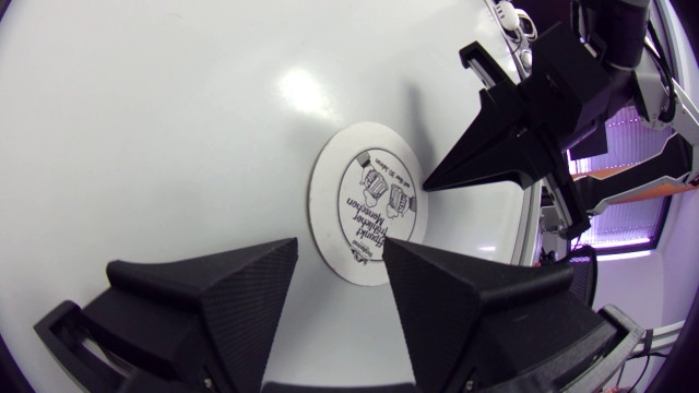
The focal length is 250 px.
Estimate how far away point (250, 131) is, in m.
0.110
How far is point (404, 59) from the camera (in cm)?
19.1
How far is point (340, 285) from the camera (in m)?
0.129
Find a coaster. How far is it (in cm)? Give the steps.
Pixel: (367, 197)
Edge pixels: (368, 122), (368, 285)
Size in the image = 285 − 122 = 163 px
Actual size ≈ 10.1 cm
Depth = focal length × actual size / size in the image = 250 × 10.1 / 163 = 15.5 cm
